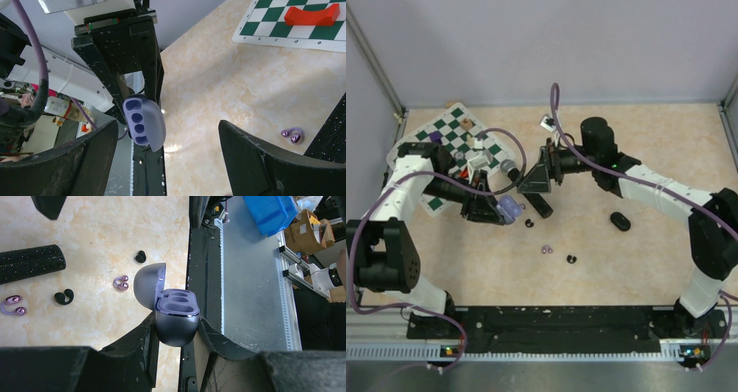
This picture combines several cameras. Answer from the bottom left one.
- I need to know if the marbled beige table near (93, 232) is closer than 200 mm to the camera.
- no
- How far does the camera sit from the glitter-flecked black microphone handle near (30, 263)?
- Along the camera's viewing axis, the glitter-flecked black microphone handle near (30, 263) is 233 mm out.
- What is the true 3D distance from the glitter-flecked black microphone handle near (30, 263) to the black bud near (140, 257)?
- The actual distance between the glitter-flecked black microphone handle near (30, 263) and the black bud near (140, 257) is close to 182 mm.
